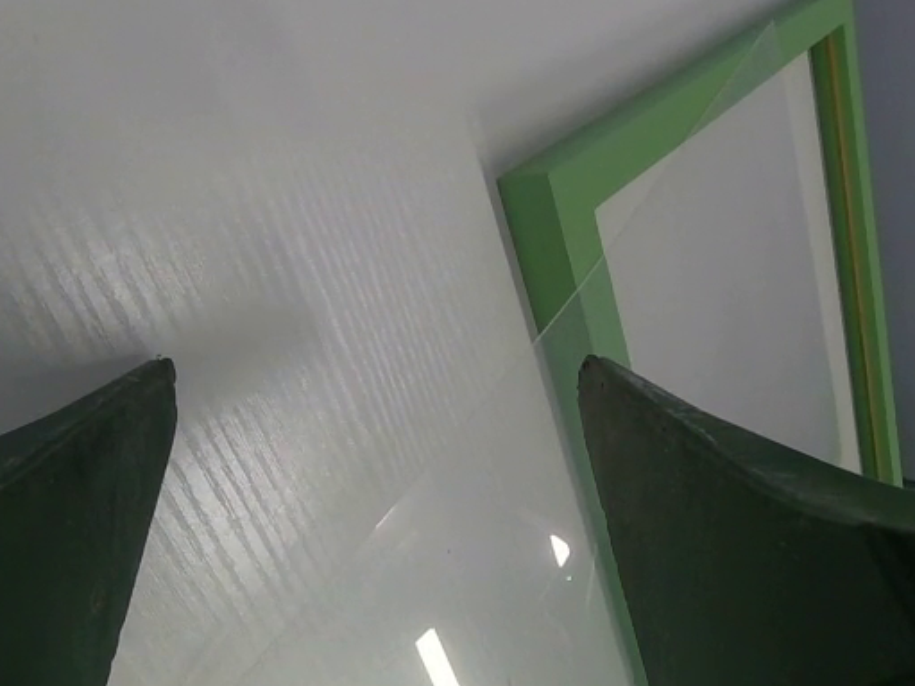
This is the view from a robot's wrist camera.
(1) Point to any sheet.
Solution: (520,572)
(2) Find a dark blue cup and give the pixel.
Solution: Not visible.
